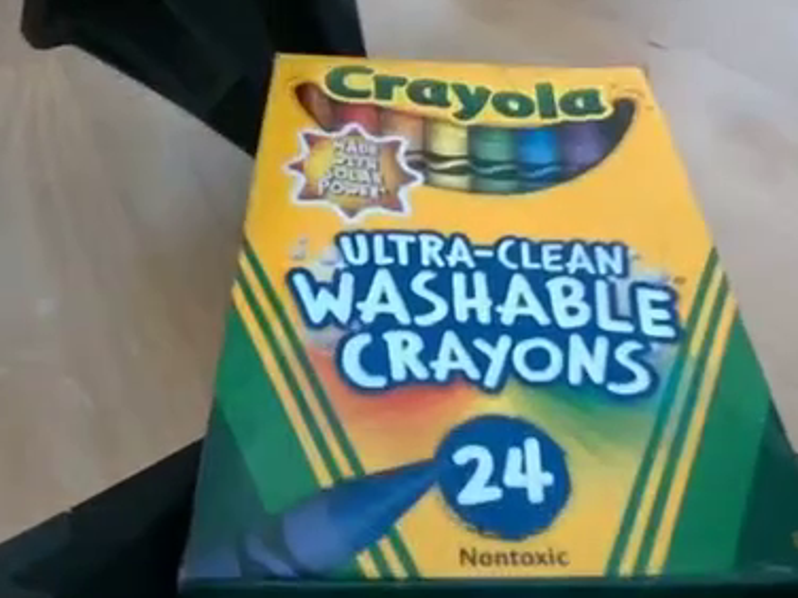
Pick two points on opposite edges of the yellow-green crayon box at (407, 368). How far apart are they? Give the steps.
True span: about 6.7 cm
Edge pixels: (218, 383), (749, 342)
Span in pixels = sqrt((749 - 218)^2 + (383 - 342)^2) = 533 px
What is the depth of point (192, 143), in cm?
18.5
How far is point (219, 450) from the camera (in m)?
0.08
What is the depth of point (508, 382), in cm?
8.3
